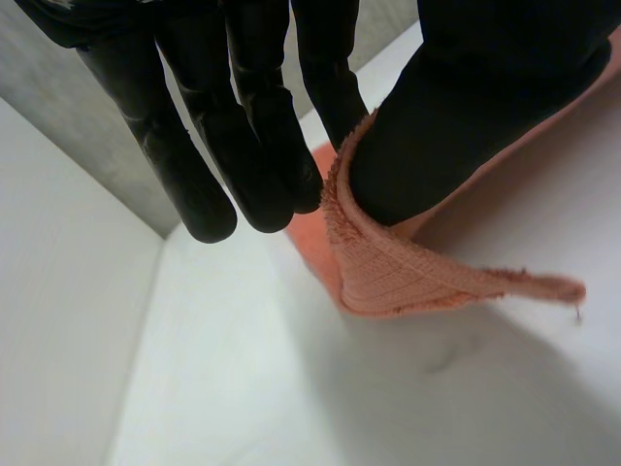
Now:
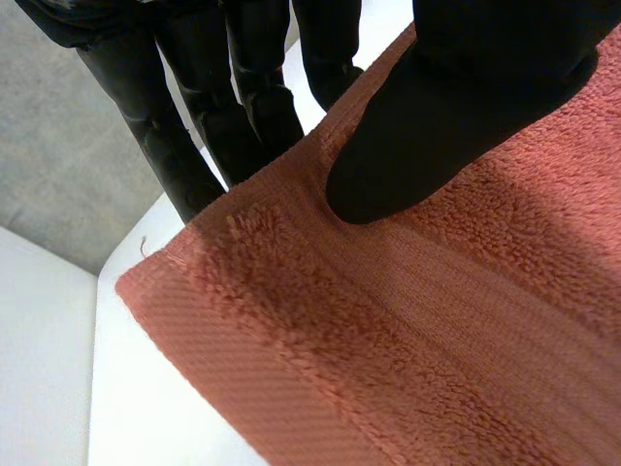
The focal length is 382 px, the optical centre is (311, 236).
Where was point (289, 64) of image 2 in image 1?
[369, 74]
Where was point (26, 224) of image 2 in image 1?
[117, 184]
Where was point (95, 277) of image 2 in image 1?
[163, 240]
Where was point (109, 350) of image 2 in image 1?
[161, 302]
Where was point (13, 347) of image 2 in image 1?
[89, 281]
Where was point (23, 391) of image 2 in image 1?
[90, 318]
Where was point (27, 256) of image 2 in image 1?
[113, 211]
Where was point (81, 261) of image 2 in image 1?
[155, 224]
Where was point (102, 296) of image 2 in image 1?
[165, 257]
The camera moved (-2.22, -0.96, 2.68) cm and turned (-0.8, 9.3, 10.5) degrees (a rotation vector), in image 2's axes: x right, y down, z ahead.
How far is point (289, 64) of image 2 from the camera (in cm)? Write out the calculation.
Same point in image 1: (369, 74)
Lens distortion: small
Corrected for the turn = (369, 74) rotated by (0.8, -9.3, -10.5) degrees = (276, 66)
Disparity in x = 276 - 289 = -13 px
Pixels from centre = 276 - 311 = -35 px
Depth = (focal length * move right - pixels from centre * move ahead) / disparity = (382 * (-2.22) - (-35) * 2.68) / (-13) = (-848.04 - (-93.8)) / (-13) = -754.24 / (-13) = 58.0 cm
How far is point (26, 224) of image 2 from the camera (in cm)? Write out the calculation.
Same point in image 1: (117, 184)
Lens distortion: small
Corrected for the turn = (117, 184) rotated by (0.8, -9.3, -10.5) degrees = (23, 219)
Disparity in y = 219 - 224 = -5 px, too small to triangulate
Estimated depth ≈ 56.9 cm
